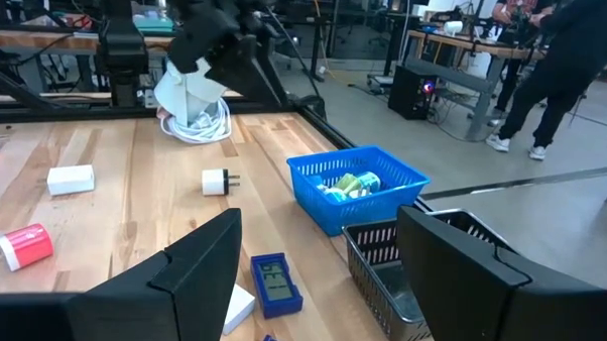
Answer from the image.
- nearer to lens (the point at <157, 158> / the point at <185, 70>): The point at <185, 70>.
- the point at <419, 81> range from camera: 332.5 centimeters.
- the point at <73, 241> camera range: 34.0 centimeters.
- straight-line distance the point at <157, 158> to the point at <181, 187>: 10.1 centimeters.
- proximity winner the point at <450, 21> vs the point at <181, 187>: The point at <181, 187>.
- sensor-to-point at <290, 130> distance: 68.7 centimeters.
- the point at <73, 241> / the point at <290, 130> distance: 43.9 centimeters.
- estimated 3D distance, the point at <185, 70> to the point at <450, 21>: 345.4 centimeters.
